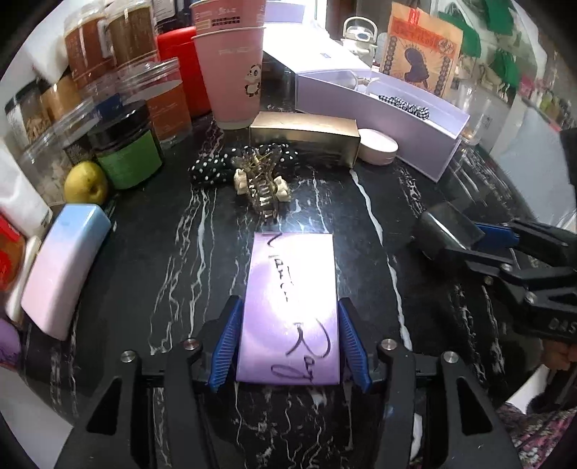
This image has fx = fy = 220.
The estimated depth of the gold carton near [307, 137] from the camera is 7.1 inches.
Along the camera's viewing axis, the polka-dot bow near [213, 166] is 6.9 inches out.
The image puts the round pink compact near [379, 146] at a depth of 7.6 inches.
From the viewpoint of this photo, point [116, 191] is 7.4 inches away.
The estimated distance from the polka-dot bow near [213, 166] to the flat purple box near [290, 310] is 5.4 inches.
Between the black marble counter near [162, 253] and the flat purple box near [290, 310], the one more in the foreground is the flat purple box.
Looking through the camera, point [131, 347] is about 4.2 inches away.
